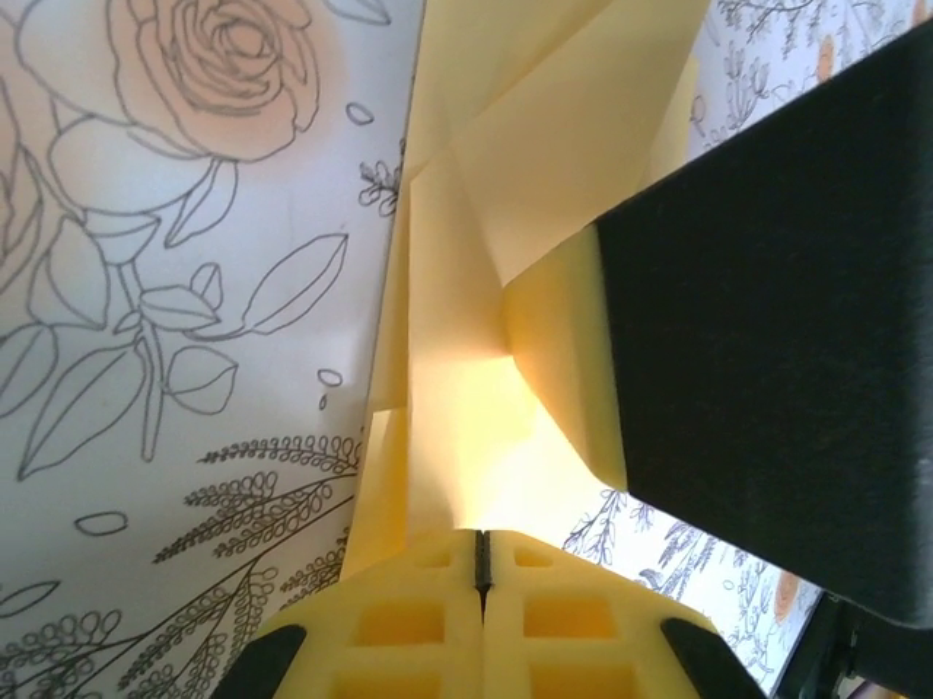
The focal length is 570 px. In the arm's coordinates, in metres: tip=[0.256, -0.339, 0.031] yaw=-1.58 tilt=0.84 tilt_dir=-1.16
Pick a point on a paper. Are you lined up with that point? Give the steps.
Paper: at (467, 291)
Spot straight below the gripper: (420, 528)
Offset right in the image: about 0.012 m
Offset up in the image: about 0.043 m
Image right, in the arm's axes = (cos(yaw), sin(yaw)) = (cos(-1.58), sin(-1.58)) = (-0.009, -1.000)
Image up, in the arm's axes = (-sin(yaw), cos(yaw)) = (1.000, -0.009)
Move = offset right * image right + offset up * image up = 0.012 * (-0.009, -1.000) + 0.043 * (1.000, -0.009) = (0.043, -0.012) m
Goal = tip + move = (0.256, -0.339) + (0.043, -0.012) = (0.299, -0.351) m
Distance to move = sqrt(0.043^2 + (-0.012)^2) = 0.045 m
Lined up (within 0.02 m)? 0.045 >= 0.02, so no
